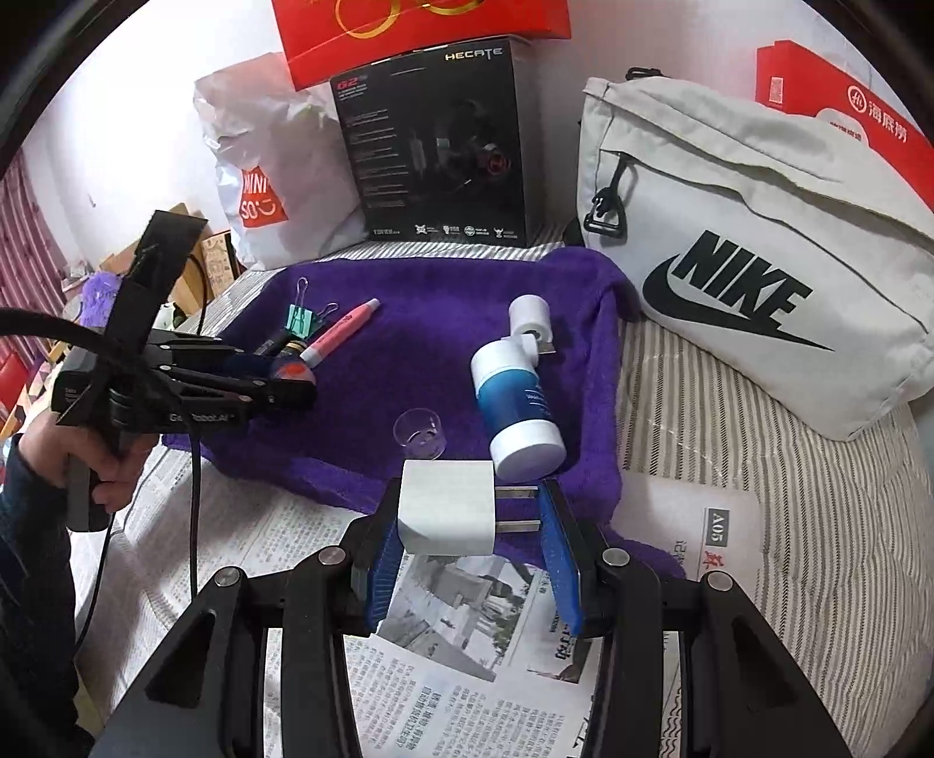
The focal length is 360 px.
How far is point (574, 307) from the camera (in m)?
0.257
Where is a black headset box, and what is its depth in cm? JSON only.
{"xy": [435, 147], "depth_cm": 30.6}
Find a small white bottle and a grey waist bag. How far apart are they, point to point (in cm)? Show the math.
Small white bottle: pixel (528, 315), depth ≈ 23.4 cm
Grey waist bag: pixel (752, 251), depth ≈ 15.9 cm
Gap across the image ≈ 14.1 cm
Depth gap = 23.4 − 15.9 = 7.5 cm
Total distance = √(gap across the image² + depth gap²) = √(14.1² + 7.5²) = 16.0 cm
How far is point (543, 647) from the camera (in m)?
0.131
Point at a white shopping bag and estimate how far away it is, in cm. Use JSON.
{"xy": [274, 170], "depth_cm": 29.3}
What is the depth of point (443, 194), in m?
0.350
